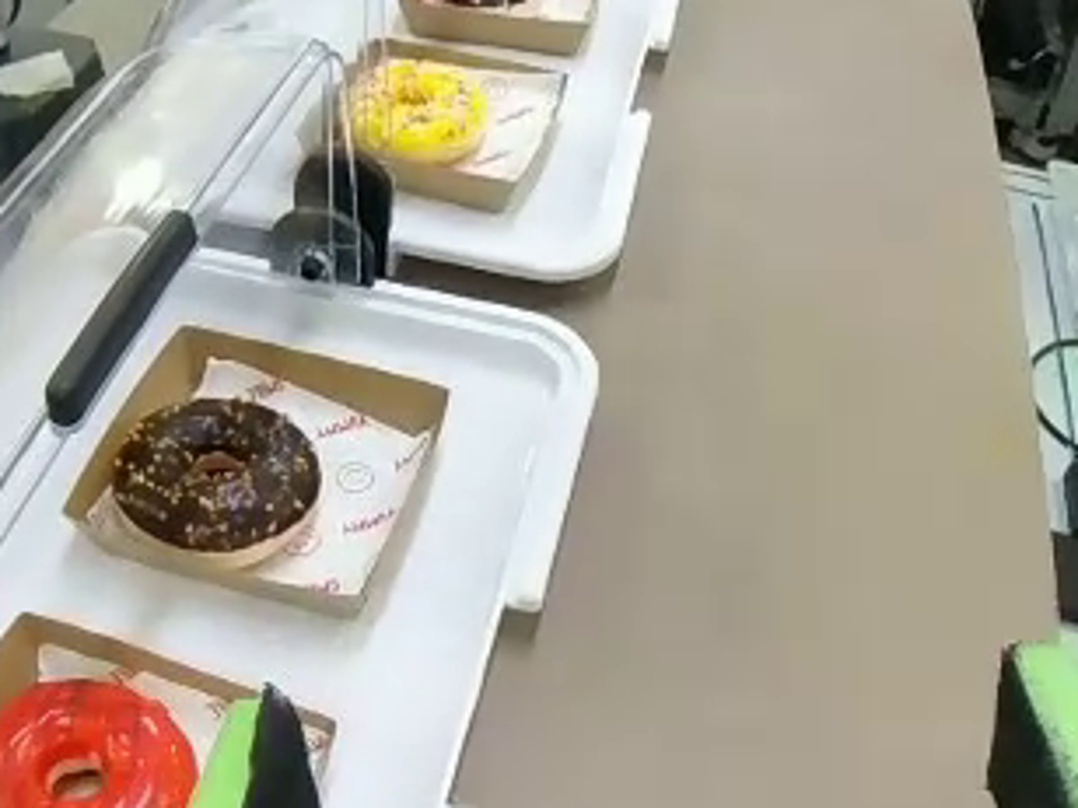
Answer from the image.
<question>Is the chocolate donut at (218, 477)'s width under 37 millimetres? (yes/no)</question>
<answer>No.</answer>
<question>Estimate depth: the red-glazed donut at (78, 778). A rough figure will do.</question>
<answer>Roughly 435 millimetres.</answer>
